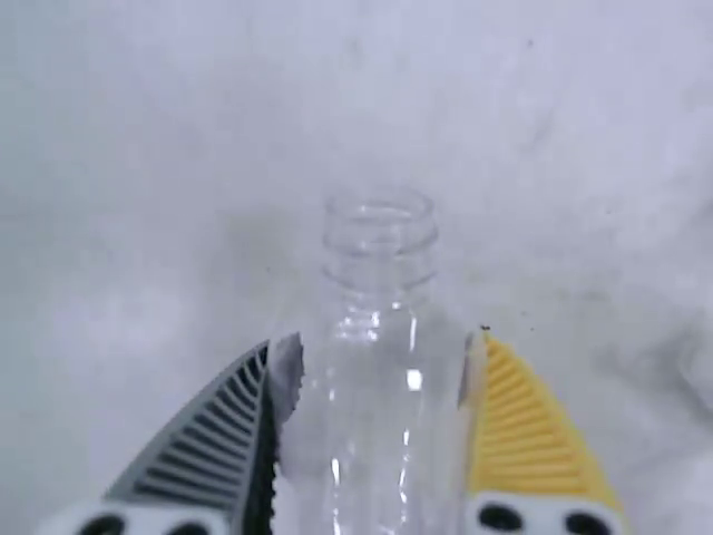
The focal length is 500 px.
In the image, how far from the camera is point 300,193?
5.22 inches

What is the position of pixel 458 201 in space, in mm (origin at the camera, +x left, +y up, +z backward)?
(-26, 18, -133)

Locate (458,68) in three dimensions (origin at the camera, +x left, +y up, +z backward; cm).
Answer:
(-2.4, 4.8, -12.3)

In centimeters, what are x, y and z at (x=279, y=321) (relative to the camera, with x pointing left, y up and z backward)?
(2.3, -1.5, -14.4)

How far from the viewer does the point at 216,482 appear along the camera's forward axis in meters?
0.088

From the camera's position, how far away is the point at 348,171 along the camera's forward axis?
0.429ft

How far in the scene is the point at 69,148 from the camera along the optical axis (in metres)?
0.130

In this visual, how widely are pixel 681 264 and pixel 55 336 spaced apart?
0.584 feet

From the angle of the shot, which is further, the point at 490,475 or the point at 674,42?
the point at 674,42

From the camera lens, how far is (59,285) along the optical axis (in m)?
0.143

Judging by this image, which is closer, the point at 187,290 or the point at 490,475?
the point at 490,475

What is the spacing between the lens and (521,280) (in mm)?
139

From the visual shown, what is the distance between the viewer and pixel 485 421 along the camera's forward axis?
0.102 metres

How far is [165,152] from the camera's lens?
5.12 inches

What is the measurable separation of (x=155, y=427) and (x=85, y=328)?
0.122ft

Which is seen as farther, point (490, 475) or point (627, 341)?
point (627, 341)

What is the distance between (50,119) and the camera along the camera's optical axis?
0.420 ft

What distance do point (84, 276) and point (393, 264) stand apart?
87 millimetres

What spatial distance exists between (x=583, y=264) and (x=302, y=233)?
3.03 inches

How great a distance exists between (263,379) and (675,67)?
0.405 feet

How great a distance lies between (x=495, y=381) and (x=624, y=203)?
0.061 metres
